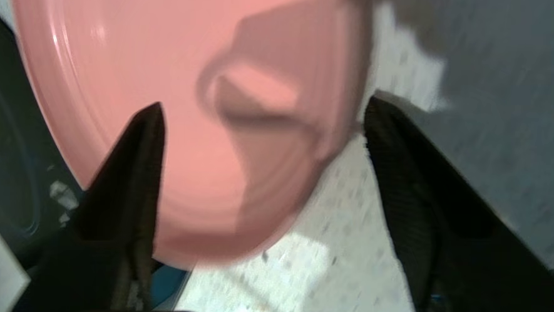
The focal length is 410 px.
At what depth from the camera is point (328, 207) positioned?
17.6cm

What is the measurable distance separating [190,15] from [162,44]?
0.022 meters

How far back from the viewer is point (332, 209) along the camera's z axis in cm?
17.5

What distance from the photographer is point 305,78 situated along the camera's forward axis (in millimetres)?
150

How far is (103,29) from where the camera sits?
19.8 centimetres

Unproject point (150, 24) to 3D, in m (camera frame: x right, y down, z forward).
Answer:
(-0.059, -0.061, 0.181)

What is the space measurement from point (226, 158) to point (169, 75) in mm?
47

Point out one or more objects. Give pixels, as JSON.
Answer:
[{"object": "speckled white counter", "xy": [305, 275]}]

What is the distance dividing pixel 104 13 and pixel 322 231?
0.491 feet

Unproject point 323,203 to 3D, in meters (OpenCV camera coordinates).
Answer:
(0.019, 0.020, 0.177)

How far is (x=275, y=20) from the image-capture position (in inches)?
5.84

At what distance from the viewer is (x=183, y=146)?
0.640 ft

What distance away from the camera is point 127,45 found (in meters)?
0.194

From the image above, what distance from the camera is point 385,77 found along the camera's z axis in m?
0.143

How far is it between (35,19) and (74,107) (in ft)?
0.169
